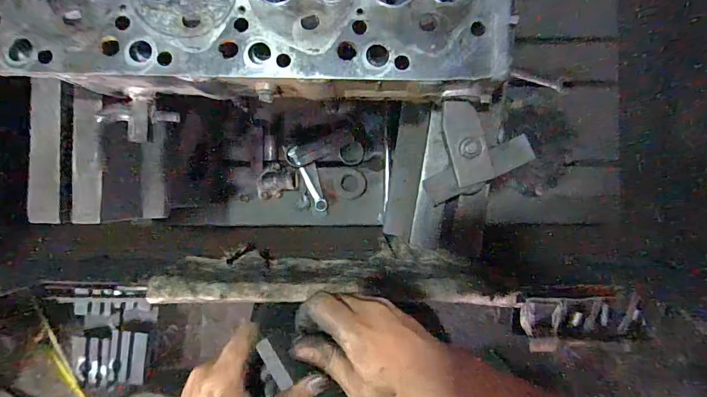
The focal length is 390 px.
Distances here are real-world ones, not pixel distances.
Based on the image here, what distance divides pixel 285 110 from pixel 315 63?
457mm

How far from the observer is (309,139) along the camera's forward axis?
0.783m

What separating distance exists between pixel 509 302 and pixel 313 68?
1.830 ft

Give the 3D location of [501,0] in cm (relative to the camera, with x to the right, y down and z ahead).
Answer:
(12.6, -16.9, 32.2)

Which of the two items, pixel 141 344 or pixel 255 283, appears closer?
pixel 255 283

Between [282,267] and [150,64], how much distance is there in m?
0.535

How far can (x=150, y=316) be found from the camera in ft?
4.571

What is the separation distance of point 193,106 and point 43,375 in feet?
4.755

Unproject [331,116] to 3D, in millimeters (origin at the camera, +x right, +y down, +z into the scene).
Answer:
(-43, -163, 769)

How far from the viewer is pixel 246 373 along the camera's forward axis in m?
0.282

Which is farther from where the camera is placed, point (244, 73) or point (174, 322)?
point (174, 322)

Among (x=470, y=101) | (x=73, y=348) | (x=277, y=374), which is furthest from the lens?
(x=73, y=348)

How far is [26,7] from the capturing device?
1.094ft

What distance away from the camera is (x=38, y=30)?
1.093ft

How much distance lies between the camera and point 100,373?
138.8cm

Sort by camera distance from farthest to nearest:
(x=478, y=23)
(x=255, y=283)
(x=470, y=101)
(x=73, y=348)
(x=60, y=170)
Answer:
1. (x=73, y=348)
2. (x=255, y=283)
3. (x=60, y=170)
4. (x=470, y=101)
5. (x=478, y=23)

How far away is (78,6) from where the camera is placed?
33.1cm

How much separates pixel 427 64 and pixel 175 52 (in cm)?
21.4

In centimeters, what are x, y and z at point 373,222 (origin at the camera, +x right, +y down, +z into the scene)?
(4.3, 4.9, 79.9)

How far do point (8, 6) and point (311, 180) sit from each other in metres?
0.521

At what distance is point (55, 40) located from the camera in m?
0.332

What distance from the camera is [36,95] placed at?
433 mm

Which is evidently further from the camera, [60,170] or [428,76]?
[60,170]
